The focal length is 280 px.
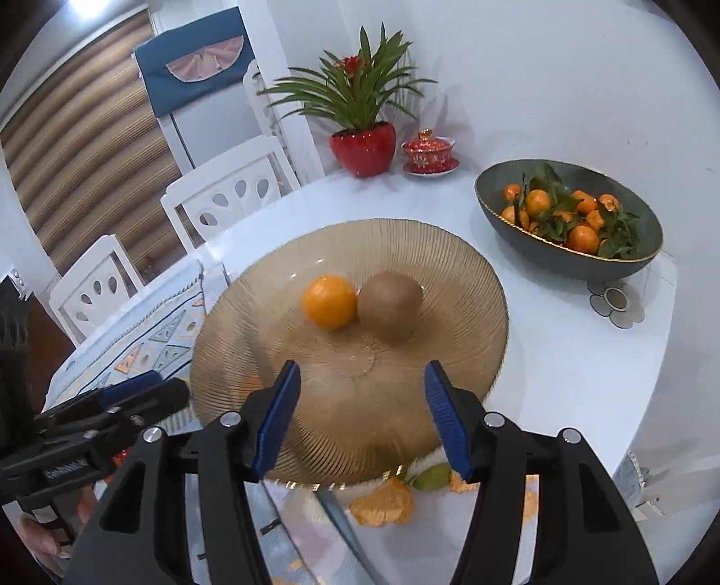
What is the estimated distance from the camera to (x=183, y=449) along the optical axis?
6.3 cm

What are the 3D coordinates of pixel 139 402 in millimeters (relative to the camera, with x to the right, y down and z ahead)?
(-111, 52, 99)

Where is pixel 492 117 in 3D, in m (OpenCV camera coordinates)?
(0.245, -0.335, 0.394)

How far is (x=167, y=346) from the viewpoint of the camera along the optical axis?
1.071 ft

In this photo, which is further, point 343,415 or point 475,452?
point 343,415

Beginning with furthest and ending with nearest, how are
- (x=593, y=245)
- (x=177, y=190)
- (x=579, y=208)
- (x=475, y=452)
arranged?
(x=177, y=190) → (x=579, y=208) → (x=593, y=245) → (x=475, y=452)

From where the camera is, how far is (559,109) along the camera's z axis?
0.903 feet

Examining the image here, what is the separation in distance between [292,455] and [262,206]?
68.4 cm

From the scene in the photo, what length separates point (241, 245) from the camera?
0.52 m

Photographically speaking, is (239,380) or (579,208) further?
(579,208)

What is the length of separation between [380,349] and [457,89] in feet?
1.67

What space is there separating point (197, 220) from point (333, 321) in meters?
0.60

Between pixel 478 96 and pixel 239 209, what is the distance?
643mm

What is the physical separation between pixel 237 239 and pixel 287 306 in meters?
0.32

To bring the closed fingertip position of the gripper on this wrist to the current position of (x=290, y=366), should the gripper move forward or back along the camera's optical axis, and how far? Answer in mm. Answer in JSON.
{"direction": "back", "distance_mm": 19}

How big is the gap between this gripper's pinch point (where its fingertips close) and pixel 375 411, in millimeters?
106

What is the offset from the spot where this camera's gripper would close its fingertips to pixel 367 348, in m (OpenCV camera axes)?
(0.006, 0.012, 0.136)

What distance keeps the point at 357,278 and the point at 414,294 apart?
0.09 meters

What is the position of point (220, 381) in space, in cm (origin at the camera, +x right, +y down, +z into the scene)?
(-12.6, 7.6, 21.9)

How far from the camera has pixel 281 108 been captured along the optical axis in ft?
2.19

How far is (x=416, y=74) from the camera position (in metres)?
0.45

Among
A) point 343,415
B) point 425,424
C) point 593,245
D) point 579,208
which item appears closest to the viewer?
point 425,424

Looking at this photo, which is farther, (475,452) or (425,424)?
(425,424)

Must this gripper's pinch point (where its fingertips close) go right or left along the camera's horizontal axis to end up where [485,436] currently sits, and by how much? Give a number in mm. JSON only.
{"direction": "right", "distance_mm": 37}

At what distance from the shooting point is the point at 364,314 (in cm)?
25.2

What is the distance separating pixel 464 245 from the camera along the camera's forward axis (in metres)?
0.24

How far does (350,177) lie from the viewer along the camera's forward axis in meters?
0.64
